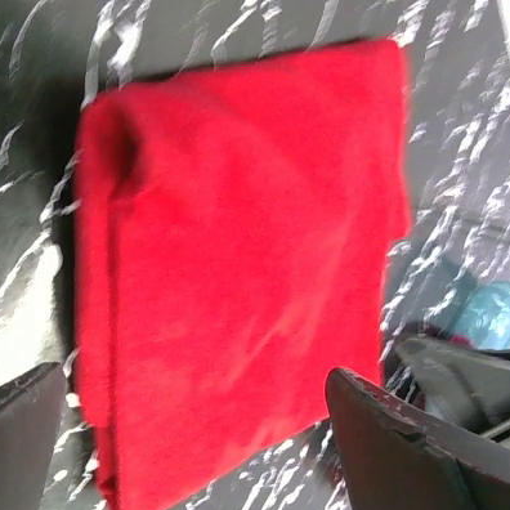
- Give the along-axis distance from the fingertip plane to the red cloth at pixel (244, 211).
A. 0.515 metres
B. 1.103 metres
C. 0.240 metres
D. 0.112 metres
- D.
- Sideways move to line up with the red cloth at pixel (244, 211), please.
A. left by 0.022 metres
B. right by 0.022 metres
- B.
